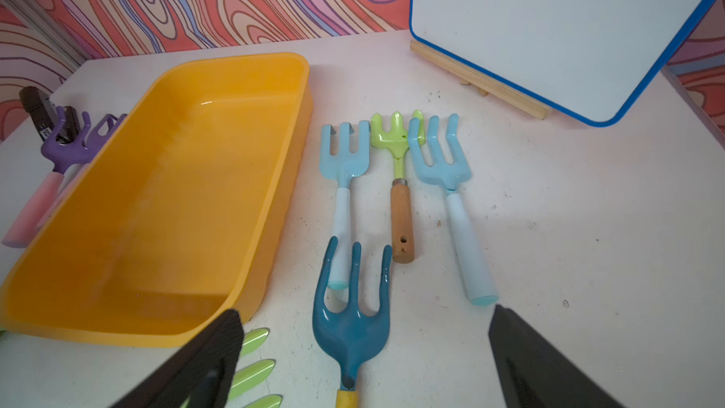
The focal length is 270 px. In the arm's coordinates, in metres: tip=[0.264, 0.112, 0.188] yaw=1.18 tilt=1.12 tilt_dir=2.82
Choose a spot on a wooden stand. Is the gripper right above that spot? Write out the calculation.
Wooden stand: at (487, 85)
Going straight down, the gripper lands at: (396, 363)
Error right in the picture ≈ 0.134 m
Error up in the picture ≈ 0.278 m
Picture right, in the arm's axes = (cos(yaw), sin(yaw)) = (cos(1.18), sin(1.18)) = (0.381, 0.925)
Picture up, in the arm's axes = (-sin(yaw), cos(yaw)) = (-0.925, 0.381)
Move = error right * picture right + error up * picture up = 0.134 * (0.381, 0.925) + 0.278 * (-0.925, 0.381) = (-0.206, 0.230) m
New position = tip + move = (0.264, 0.112) + (-0.206, 0.230) = (0.058, 0.342) m
Distance to move = sqrt((-0.206)^2 + 0.230^2) = 0.309 m
Lined up (within 0.02 m)? 0.309 >= 0.02, so no
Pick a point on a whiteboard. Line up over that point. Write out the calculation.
Whiteboard: at (567, 12)
Going straight down, the gripper lands at: (396, 363)
Error right in the picture ≈ 0.183 m
Error up in the picture ≈ 0.254 m
Picture right, in the arm's axes = (cos(yaw), sin(yaw)) = (cos(1.18), sin(1.18)) = (0.381, 0.925)
Picture up, in the arm's axes = (-sin(yaw), cos(yaw)) = (-0.925, 0.381)
Move = error right * picture right + error up * picture up = 0.183 * (0.381, 0.925) + 0.254 * (-0.925, 0.381) = (-0.165, 0.266) m
New position = tip + move = (0.264, 0.112) + (-0.165, 0.266) = (0.099, 0.378) m
Distance to move = sqrt((-0.165)^2 + 0.266^2) = 0.313 m
Already lined up (within 0.02 m)? 0.313 >= 0.02, so no
